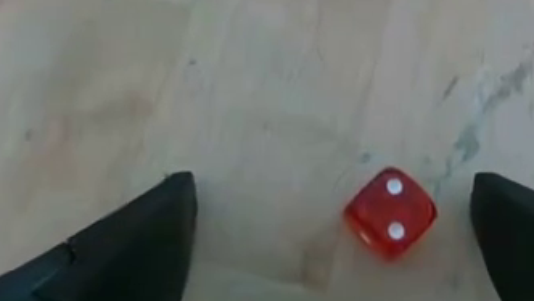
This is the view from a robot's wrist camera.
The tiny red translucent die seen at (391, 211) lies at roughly 0.095 m from the camera.
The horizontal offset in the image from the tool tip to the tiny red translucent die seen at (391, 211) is 0.009 m to the right.
